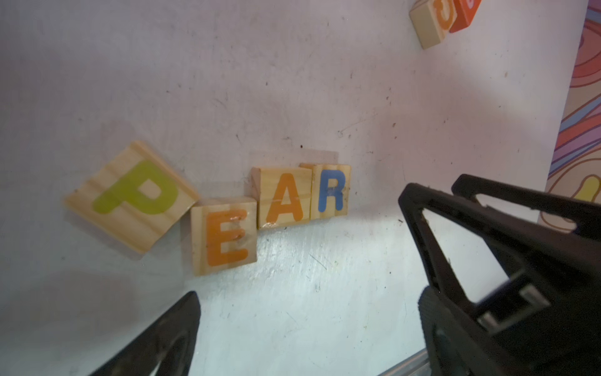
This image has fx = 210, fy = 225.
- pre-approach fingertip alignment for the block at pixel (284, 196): left: 0.9 cm, up: 3.3 cm
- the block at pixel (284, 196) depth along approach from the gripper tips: 3.3 cm
